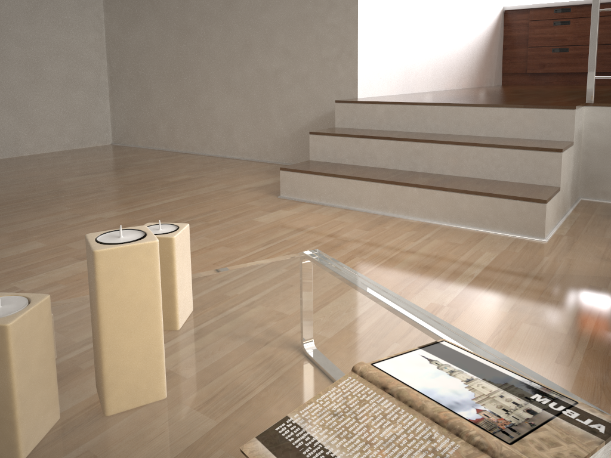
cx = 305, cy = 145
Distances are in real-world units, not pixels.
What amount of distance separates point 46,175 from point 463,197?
2492 millimetres

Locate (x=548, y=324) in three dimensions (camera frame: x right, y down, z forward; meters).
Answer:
(0.58, 0.43, 1.25)

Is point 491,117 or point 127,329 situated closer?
point 127,329

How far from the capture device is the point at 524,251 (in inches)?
69.4

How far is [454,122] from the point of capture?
8.26ft

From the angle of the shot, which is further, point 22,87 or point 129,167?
point 22,87

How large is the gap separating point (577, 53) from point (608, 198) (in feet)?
10.2

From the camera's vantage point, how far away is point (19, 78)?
12.9 feet

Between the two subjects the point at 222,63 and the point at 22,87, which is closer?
the point at 222,63

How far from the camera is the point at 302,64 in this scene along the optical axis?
331 cm

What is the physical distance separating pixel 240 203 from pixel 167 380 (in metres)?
1.86

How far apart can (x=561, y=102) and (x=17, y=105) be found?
3.69 meters

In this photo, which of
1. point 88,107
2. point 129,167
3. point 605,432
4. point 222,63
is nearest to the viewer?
point 605,432

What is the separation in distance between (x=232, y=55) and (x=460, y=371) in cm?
328

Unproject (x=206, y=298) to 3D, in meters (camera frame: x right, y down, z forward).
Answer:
(-0.16, 0.24, 0.84)

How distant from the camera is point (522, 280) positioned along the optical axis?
59.7 inches

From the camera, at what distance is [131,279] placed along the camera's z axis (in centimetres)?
54

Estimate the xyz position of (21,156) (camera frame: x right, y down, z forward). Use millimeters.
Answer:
(-2161, 84, 3972)

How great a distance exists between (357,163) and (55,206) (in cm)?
144

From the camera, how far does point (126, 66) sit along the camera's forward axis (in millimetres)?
4367

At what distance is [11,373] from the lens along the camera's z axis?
0.47 meters

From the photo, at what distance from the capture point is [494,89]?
418 cm

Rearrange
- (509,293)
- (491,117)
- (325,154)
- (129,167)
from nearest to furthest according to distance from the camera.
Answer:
(509,293)
(491,117)
(325,154)
(129,167)
